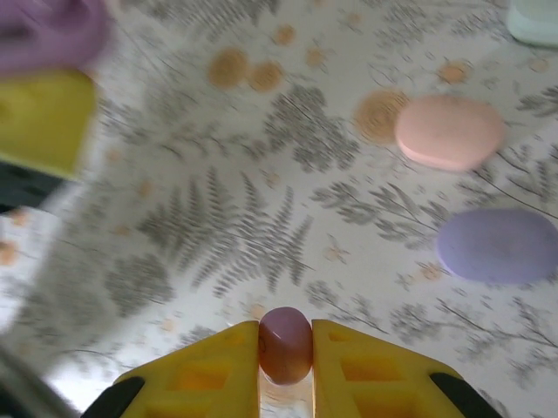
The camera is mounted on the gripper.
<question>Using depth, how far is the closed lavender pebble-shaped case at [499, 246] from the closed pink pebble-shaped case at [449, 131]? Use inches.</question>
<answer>About 2.8in.</answer>
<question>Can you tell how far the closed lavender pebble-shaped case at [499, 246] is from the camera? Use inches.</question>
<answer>About 7.0in.</answer>
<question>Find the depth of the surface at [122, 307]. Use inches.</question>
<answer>About 11.4in.</answer>
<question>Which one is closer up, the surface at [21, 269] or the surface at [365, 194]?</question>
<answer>The surface at [365, 194].</answer>
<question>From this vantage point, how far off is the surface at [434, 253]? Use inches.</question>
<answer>About 8.4in.</answer>
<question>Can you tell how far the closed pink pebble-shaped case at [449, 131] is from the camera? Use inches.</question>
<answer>About 7.8in.</answer>
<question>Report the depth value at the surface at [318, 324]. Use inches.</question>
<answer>About 3.4in.</answer>
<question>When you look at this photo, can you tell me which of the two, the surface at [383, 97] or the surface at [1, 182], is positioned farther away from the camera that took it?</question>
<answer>The surface at [383, 97].</answer>
